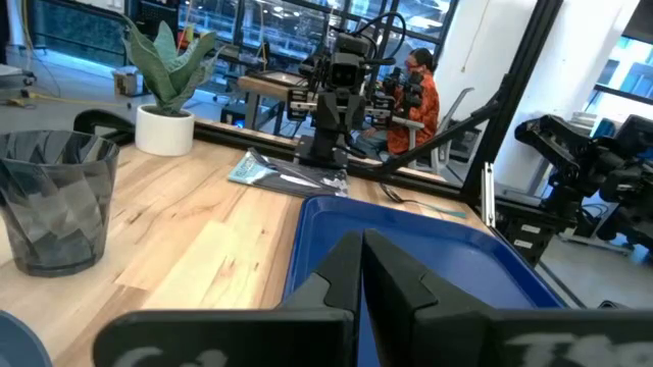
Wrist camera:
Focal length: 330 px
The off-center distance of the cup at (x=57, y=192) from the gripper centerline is 22 cm to the left.
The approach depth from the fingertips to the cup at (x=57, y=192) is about 14 cm.
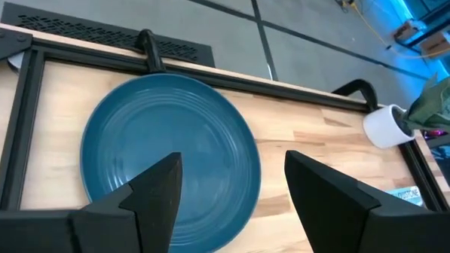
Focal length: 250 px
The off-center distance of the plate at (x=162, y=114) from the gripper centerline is 8 cm to the left.
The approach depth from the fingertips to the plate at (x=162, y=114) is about 25 cm.
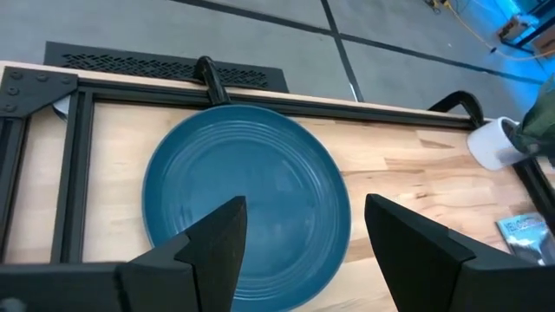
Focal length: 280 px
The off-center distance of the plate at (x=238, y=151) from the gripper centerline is 7 cm to the left.
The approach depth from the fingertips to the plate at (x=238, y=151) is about 26 cm.
